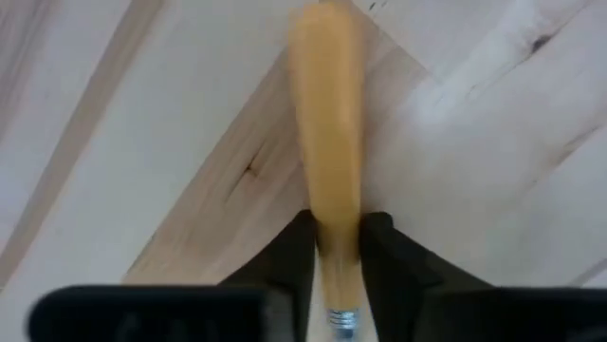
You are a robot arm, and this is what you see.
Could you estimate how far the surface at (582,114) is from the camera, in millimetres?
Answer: about 81 mm
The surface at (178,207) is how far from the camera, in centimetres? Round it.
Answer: about 9 cm
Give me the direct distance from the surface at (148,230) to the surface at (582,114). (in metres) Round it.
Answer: about 0.13 m
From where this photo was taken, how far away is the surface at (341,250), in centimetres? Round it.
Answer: about 9 cm
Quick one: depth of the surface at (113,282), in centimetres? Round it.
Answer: about 11 cm
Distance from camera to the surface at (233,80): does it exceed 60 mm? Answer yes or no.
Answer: yes
